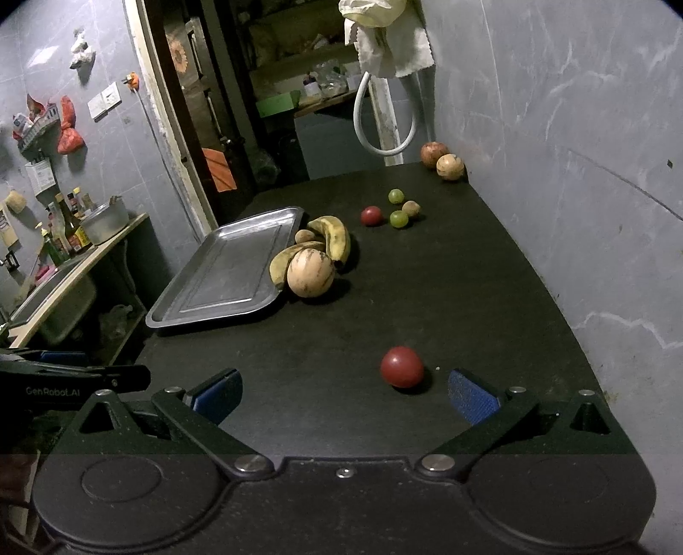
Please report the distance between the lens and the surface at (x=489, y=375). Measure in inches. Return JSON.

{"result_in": 8.9}

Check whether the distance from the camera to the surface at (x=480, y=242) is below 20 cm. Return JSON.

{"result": false}

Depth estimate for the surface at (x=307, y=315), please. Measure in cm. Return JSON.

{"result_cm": 33.8}

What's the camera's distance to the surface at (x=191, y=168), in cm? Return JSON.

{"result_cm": 102.4}

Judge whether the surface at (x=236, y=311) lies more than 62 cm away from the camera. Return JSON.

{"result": false}

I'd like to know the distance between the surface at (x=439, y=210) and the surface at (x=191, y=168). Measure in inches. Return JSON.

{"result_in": 38.3}

